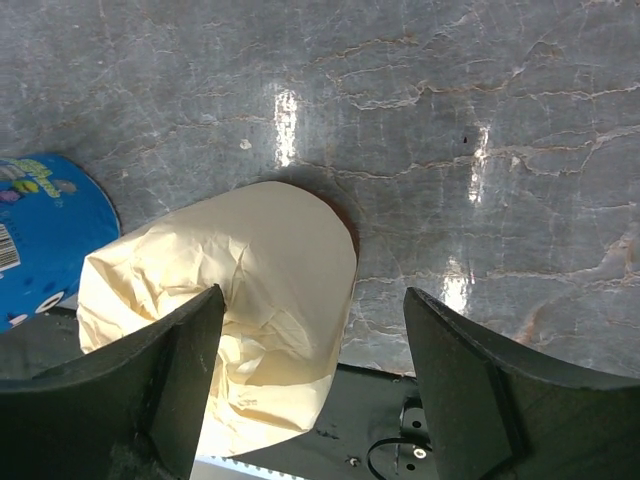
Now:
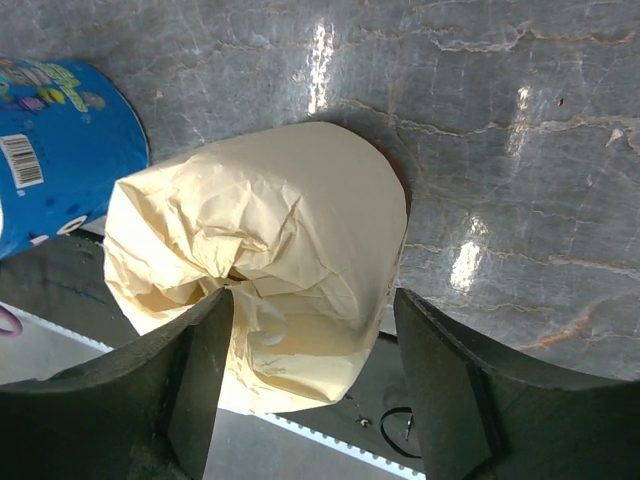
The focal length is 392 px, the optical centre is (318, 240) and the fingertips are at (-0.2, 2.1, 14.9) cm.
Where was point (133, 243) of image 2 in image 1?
[104, 309]
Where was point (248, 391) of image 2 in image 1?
[226, 428]
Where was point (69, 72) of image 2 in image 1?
[42, 164]
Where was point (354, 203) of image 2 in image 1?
[296, 247]
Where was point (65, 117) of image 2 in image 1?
[39, 204]
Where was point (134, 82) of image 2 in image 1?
[101, 166]
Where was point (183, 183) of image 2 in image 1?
[144, 252]
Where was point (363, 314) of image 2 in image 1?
[314, 343]
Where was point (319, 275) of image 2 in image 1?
[268, 314]
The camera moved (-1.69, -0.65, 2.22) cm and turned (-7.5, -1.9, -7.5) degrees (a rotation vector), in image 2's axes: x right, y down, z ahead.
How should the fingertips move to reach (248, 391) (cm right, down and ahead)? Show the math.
Match in image 1: (226, 428)
Lens distortion: small
Without the rotation = (226, 428) rotated by (7.5, 1.9, 7.5) degrees = (225, 356)
Parallax in y = 356 - 391 = -35 px
Pixels from centre = 356 - 240 = 116 px
Depth = (focal length × move down - pixels from centre × move ahead) / parallax = (392 × (-0.65) - 116 × 2.22) / (-35) = (-254.8 - 257.52) / (-35) = -512.32 / (-35) = 14.6 cm
Right of the camera = (x - centre x) × depth / focal length = (248 - 318) × 14.6 / 392 = -2.6 cm
Down from the camera = (y - centre y) × depth / focal length = (391 - 240) × 14.6 / 392 = 5.6 cm
From the fingertips = (right, down, depth) - fingertips = (-2.6, 5.6, 14.6) - (-0.2, 2.1, 14.9) = (-2.4, 3.5, -0.3) cm
Between the fingers? no
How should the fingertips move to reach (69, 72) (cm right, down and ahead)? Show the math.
Match in image 1: (42, 164)
Lens distortion: small
Without the rotation = (42, 164) rotated by (7.5, 1.9, 7.5) degrees = (66, 76)
Parallax in y = 76 - 72 = 4 px, too small to triangulate
Depth ≈ 23.7 cm
Right of the camera ≈ -15.3 cm
Down from the camera ≈ -10.3 cm
From the fingertips = (right, down, depth) - fingertips = (-15.3, -10.3, 23.7) - (-0.2, 2.1, 14.9) = (-15.1, -12.4, 8.8) cm
Between the fingers? no
